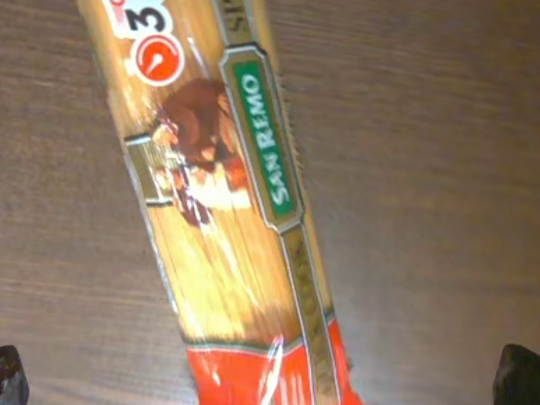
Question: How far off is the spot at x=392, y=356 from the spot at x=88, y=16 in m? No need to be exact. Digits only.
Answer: 0.24

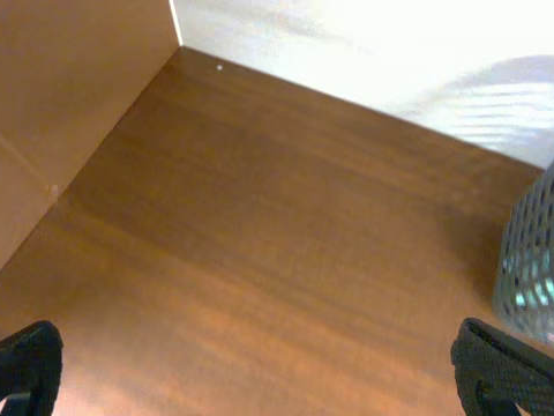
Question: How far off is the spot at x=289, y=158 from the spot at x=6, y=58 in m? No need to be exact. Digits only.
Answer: 0.44

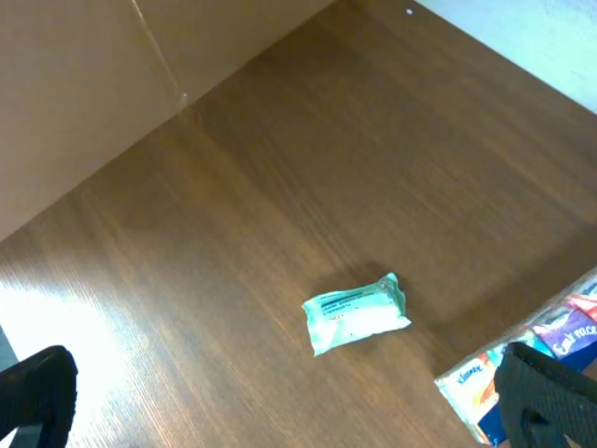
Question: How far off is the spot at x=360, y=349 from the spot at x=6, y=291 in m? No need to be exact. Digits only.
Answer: 0.48

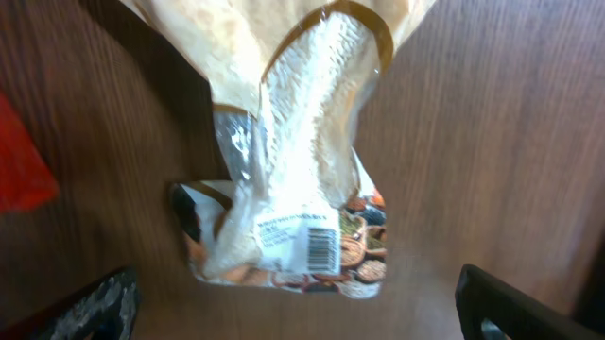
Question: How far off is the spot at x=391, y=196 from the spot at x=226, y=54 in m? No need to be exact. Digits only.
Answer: 0.12

